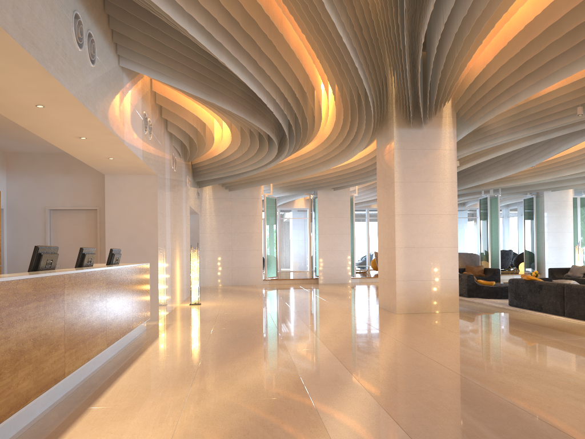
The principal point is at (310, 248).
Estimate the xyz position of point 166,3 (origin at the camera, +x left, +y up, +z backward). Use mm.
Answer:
(1380, 2354, -4870)

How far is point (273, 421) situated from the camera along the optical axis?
3554 mm

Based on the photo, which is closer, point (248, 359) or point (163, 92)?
point (248, 359)

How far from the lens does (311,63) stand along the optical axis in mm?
8128

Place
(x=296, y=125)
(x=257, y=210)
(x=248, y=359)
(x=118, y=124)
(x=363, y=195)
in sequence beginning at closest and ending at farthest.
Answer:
(x=248, y=359) < (x=118, y=124) < (x=296, y=125) < (x=257, y=210) < (x=363, y=195)

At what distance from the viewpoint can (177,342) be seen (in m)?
6.83

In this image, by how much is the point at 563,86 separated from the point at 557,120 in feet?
2.97

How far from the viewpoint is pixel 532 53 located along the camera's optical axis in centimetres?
675

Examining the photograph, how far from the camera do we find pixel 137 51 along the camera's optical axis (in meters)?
6.22

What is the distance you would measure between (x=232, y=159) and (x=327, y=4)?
933 centimetres

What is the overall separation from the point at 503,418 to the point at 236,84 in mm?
6365

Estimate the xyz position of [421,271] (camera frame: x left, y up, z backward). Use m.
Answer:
(-2.12, -0.44, -9.66)

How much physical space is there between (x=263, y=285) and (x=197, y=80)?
1190cm

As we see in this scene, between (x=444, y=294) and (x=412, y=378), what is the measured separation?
17.3 ft

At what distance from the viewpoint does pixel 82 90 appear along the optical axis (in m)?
4.76

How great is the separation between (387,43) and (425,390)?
4563mm

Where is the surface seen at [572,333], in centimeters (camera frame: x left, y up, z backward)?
(-368, -119, -709)

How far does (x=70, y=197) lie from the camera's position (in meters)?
9.02

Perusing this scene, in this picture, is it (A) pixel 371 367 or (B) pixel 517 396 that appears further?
(A) pixel 371 367

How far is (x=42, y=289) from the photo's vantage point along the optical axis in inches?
147

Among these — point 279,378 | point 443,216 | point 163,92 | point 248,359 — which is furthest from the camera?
point 443,216

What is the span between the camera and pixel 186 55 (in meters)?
6.78

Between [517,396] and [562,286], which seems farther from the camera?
[562,286]
